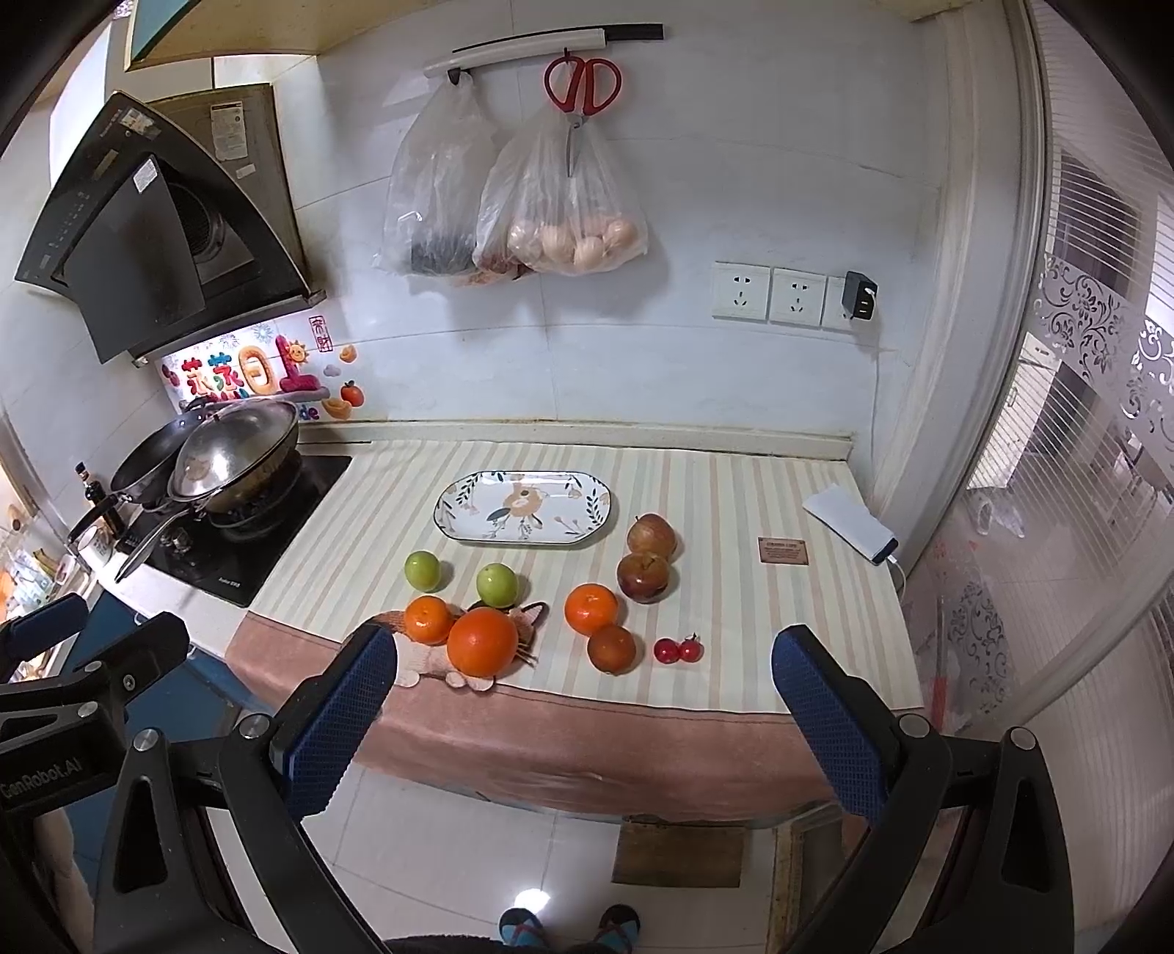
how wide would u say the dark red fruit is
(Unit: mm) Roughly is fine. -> 53 mm
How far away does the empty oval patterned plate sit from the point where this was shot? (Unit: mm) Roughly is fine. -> 712 mm
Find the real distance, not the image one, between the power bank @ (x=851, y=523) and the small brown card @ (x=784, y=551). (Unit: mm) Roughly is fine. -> 133 mm
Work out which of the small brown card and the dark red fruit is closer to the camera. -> The dark red fruit
